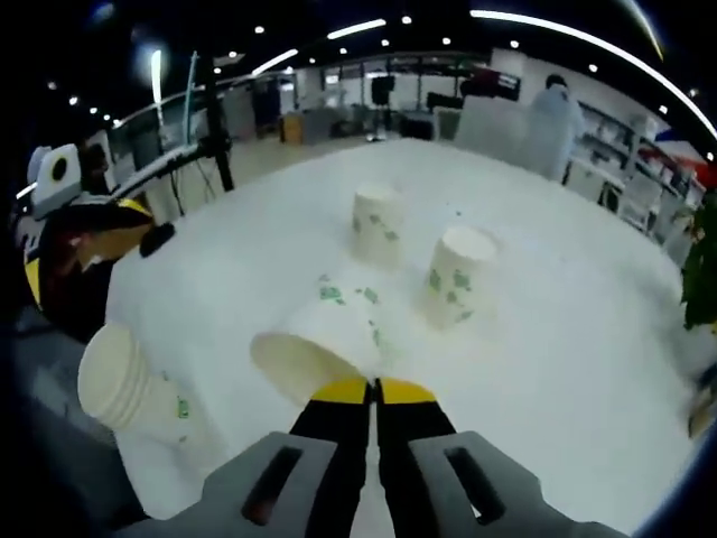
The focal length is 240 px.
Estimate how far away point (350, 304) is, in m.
0.125
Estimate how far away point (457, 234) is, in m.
0.187
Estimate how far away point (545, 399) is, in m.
0.145
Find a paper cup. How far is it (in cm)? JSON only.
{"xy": [376, 223], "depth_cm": 24.6}
